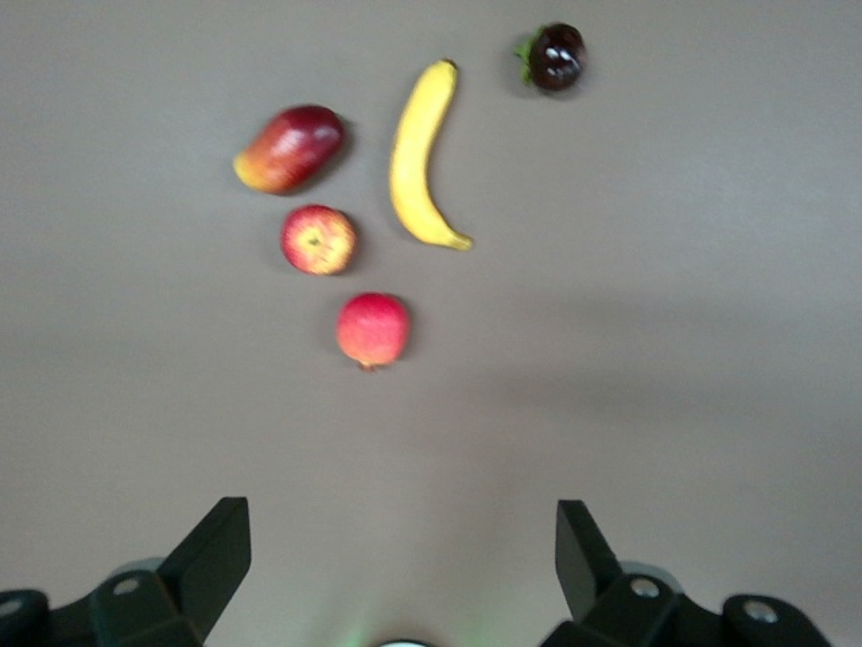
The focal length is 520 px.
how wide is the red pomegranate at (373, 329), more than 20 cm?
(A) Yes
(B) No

(B) No

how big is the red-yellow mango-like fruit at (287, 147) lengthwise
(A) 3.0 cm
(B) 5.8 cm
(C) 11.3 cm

(C) 11.3 cm

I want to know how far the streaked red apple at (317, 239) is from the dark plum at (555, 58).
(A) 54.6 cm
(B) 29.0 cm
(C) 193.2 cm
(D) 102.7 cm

(B) 29.0 cm

